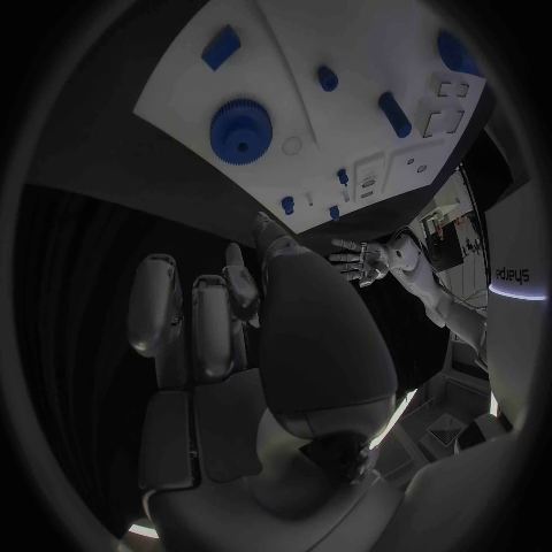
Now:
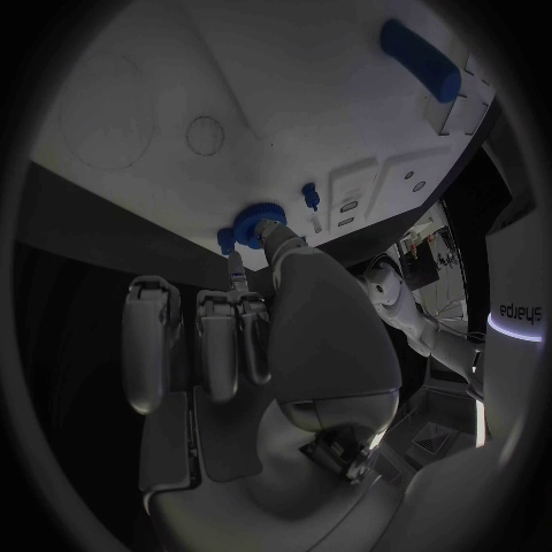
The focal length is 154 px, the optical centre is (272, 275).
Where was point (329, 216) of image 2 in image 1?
[354, 190]
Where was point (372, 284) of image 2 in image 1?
[392, 250]
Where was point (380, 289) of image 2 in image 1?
[399, 254]
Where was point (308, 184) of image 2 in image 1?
[341, 170]
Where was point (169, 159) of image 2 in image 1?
[268, 153]
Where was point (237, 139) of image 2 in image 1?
[305, 147]
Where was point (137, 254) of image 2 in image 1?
[219, 214]
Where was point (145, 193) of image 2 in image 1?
[246, 171]
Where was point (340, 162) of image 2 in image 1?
[361, 156]
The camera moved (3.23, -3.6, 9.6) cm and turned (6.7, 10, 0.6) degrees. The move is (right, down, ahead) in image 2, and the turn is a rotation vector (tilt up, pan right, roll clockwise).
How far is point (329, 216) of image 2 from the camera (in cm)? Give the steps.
Match in image 1: (354, 190)
Lens distortion: too large to triangulate
Depth by eye ≈ 19.0 cm
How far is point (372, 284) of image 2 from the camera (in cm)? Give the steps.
Match in image 1: (392, 250)
Lens distortion: too large to triangulate
Depth by eye ≈ 32.9 cm
